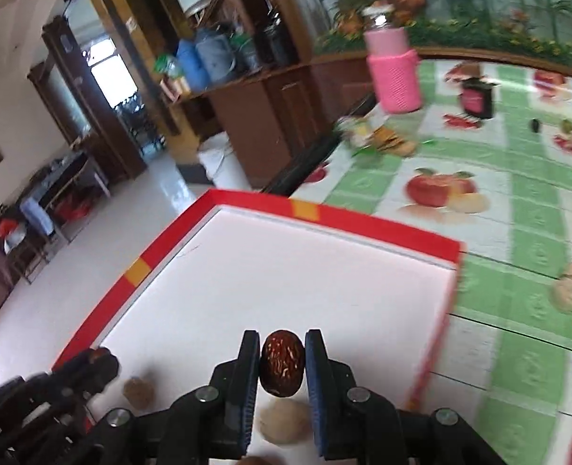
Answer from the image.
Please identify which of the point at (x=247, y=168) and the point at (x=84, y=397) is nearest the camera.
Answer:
point at (x=84, y=397)
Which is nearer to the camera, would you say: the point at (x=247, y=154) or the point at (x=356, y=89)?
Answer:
point at (x=356, y=89)
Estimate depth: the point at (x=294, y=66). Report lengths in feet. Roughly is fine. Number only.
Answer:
4
